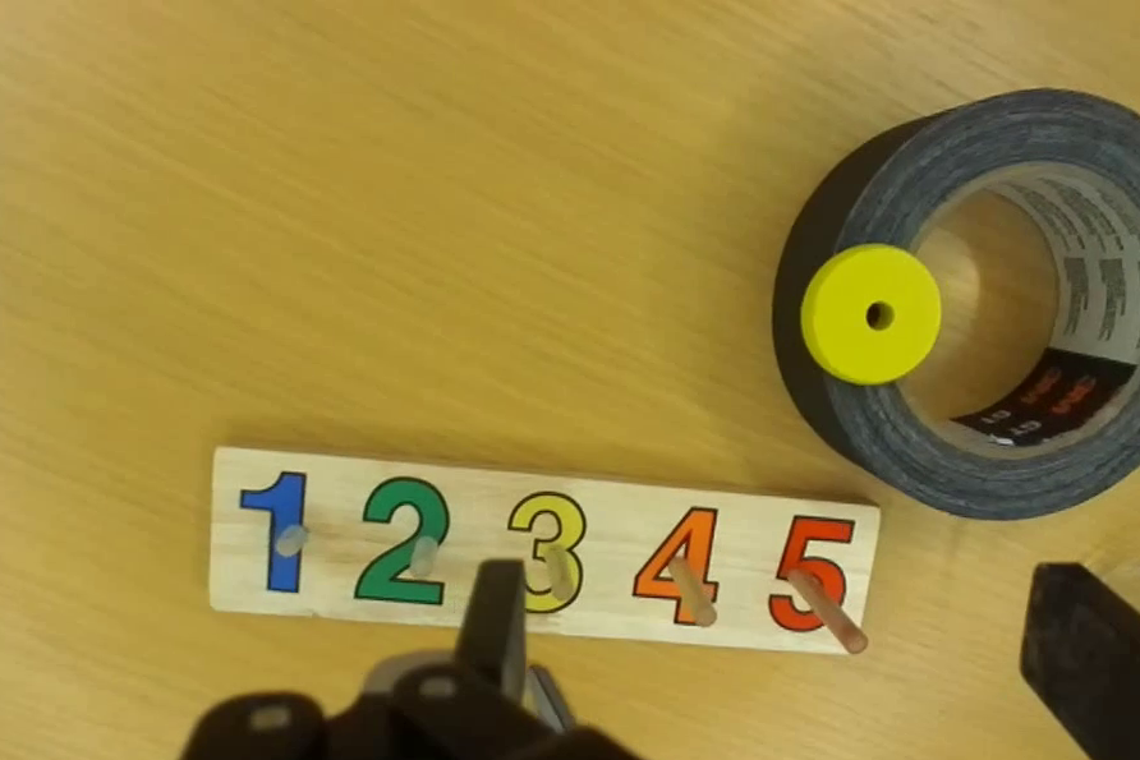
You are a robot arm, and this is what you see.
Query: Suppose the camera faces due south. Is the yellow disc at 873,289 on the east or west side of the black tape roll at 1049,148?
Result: east
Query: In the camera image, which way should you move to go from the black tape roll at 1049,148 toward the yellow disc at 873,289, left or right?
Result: left
